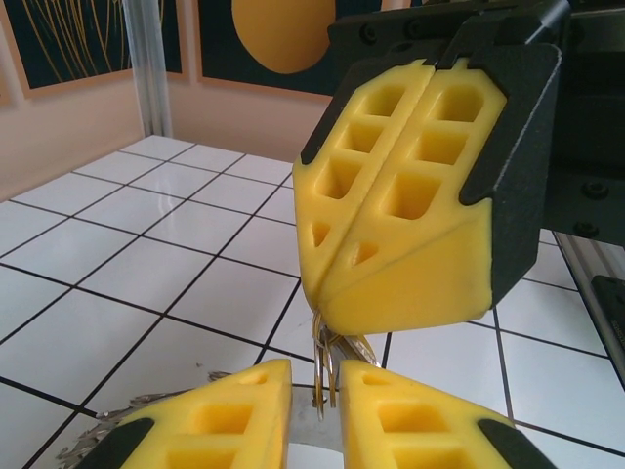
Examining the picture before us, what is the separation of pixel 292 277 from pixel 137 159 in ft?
1.264

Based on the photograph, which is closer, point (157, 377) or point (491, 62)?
point (491, 62)

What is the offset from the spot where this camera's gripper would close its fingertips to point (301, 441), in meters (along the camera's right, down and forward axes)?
(-0.008, 0.106, 0.171)

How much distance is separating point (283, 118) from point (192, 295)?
0.429 meters

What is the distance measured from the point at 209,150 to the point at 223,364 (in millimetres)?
469

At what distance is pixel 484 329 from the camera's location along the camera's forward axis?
1.213ft

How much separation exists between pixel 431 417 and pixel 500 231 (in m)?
0.038

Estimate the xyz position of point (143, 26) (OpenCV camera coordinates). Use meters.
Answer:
(-0.294, -0.368, 0.671)

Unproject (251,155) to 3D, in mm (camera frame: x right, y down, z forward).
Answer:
(-105, -144, 688)

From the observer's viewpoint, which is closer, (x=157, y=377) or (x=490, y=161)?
(x=490, y=161)

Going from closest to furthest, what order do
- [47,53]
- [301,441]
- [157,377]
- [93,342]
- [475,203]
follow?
1. [475,203]
2. [301,441]
3. [157,377]
4. [93,342]
5. [47,53]

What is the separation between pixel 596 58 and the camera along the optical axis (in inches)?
3.75

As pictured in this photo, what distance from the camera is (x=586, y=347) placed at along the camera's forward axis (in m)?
0.361

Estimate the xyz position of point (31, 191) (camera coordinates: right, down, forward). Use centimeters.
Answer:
(-37.5, -6.0, 51.3)

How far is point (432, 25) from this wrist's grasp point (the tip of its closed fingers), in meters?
0.102

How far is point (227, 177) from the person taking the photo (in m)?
0.605

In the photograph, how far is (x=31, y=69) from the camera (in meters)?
0.524

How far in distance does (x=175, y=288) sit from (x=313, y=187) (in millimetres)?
323

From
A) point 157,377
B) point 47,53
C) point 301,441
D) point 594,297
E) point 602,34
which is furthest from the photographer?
point 47,53

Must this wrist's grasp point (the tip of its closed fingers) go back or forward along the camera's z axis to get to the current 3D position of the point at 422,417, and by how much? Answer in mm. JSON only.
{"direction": "back", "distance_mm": 22}

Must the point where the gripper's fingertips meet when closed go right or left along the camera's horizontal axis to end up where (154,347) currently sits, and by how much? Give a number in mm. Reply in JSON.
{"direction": "left", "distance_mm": 131}

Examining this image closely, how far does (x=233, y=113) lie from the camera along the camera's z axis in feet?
2.381

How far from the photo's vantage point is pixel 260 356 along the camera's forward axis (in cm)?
31.4

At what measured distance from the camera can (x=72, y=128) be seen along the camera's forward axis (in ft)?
1.981

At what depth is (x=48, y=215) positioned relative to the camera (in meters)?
0.469

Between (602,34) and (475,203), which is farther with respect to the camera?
(602,34)

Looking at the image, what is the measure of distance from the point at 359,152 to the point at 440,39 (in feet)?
0.153
